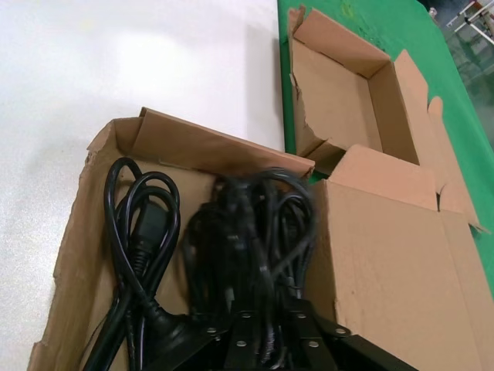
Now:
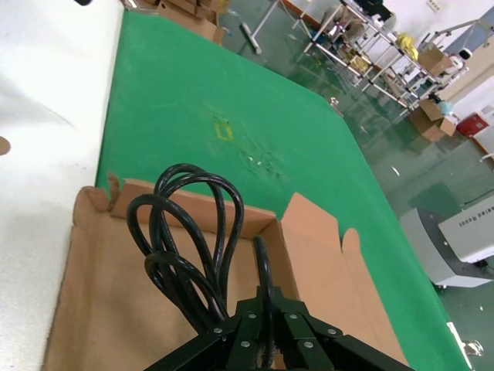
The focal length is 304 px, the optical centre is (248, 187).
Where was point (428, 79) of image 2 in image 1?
out of view
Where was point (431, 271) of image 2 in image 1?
out of view
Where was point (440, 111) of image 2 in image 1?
out of view
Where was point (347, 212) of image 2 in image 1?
[434, 92]
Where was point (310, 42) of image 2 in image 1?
out of view
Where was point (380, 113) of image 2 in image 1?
[471, 57]
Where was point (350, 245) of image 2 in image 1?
[434, 109]
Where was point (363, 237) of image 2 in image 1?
[444, 110]
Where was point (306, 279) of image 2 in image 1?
[407, 98]
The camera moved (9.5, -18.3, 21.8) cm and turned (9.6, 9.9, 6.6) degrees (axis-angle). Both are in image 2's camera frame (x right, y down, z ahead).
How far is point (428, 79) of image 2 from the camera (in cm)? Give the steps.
Same point in image 1: out of view, so can't triangulate
Depth ~ 475.6 cm
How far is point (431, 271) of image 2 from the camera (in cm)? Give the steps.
Same point in image 1: out of view, so can't triangulate
Depth ~ 191.2 cm
